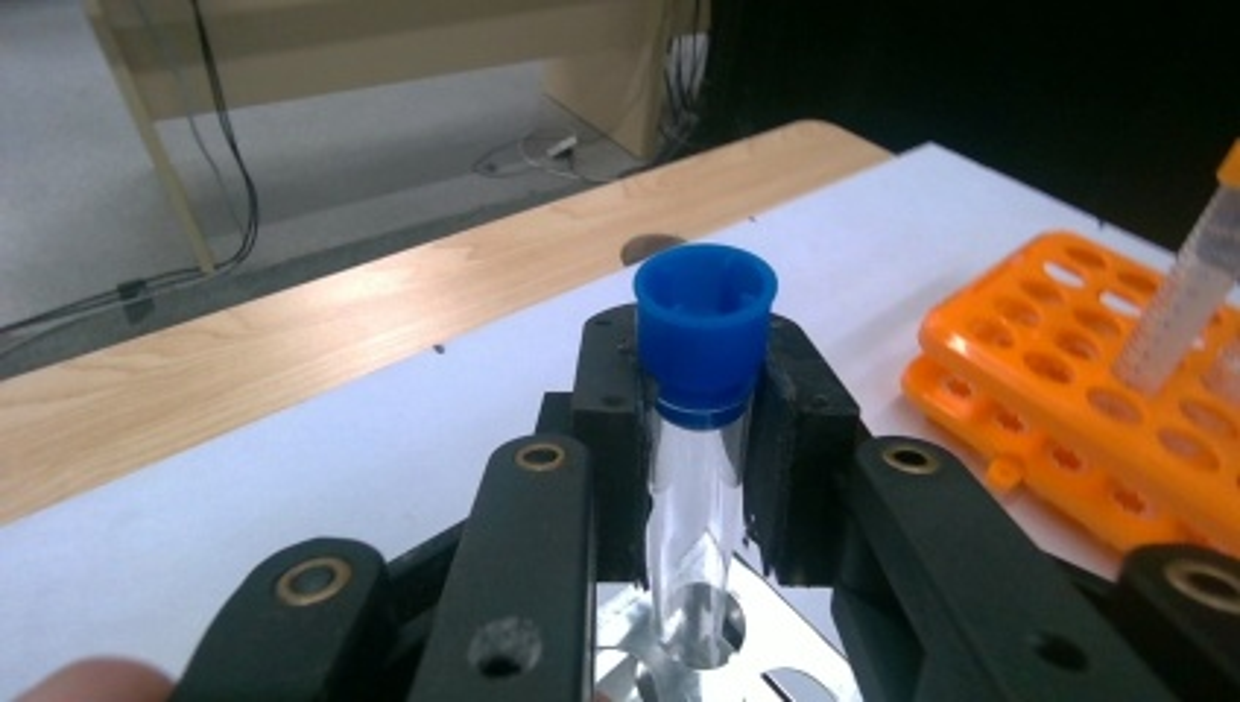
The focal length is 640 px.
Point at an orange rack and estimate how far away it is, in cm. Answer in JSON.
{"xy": [1124, 457], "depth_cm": 20.1}
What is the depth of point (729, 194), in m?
0.433
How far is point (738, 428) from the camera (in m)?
0.092
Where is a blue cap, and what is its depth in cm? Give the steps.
Location: (703, 285)
Edges: (706, 247), (706, 425)
Size in pixels = 425 - 247 = 178 px
Real size ~ 2.6 cm
Depth = focal length * real size / size in pixels = 640 * 2.6 / 178 = 9.3 cm
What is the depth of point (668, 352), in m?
0.086
